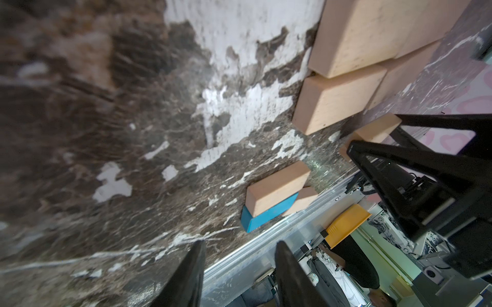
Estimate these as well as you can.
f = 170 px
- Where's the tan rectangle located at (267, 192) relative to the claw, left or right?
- Confirmed: right.
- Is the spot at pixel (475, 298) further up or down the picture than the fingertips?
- In the picture, the spot at pixel (475, 298) appears further down.
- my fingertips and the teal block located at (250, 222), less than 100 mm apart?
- yes
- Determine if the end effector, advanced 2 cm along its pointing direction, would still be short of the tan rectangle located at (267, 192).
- yes
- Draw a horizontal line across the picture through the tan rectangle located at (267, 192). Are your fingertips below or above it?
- The fingertips appear below the tan rectangle located at (267, 192) in the picture.
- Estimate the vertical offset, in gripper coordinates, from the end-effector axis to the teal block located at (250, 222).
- Move the gripper 36 mm down.
